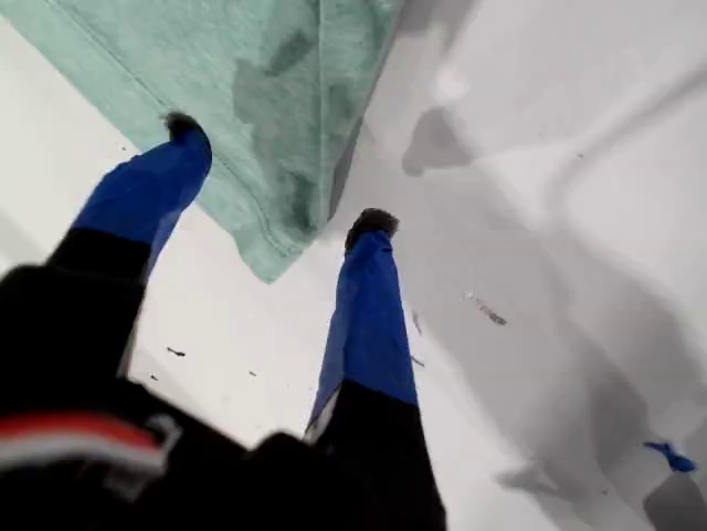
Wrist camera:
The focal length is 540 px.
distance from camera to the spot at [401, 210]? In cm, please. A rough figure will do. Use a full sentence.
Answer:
The spot at [401, 210] appears at a camera distance of 17 centimetres.
